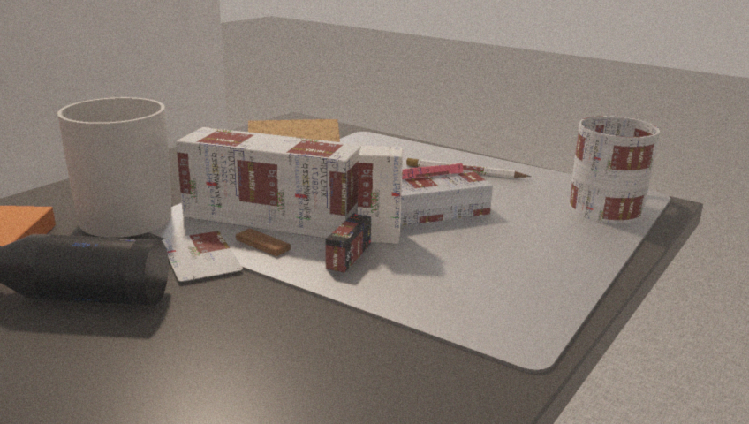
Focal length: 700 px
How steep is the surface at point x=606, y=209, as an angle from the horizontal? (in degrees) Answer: 88
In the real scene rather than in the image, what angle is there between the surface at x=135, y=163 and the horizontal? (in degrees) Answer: 89
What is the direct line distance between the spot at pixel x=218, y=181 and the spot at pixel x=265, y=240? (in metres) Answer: 0.08
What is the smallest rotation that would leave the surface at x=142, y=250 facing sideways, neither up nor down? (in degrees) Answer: 69
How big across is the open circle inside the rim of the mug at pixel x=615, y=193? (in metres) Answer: 0.07
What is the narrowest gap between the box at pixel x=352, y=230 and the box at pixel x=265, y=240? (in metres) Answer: 0.04
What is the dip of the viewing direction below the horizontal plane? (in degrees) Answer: 23
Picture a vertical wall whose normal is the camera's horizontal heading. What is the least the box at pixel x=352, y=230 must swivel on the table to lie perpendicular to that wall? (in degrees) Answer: 21
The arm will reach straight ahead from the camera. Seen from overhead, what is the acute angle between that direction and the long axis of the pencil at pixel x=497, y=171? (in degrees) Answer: 73
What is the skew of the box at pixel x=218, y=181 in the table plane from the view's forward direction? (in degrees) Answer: 74
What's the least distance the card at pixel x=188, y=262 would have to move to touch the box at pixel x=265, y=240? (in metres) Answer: 0.01
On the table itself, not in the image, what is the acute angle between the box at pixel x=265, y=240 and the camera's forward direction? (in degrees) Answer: 53
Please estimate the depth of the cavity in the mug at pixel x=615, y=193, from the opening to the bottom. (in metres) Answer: 0.09
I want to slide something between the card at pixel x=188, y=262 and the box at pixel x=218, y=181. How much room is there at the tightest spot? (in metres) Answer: 0.02
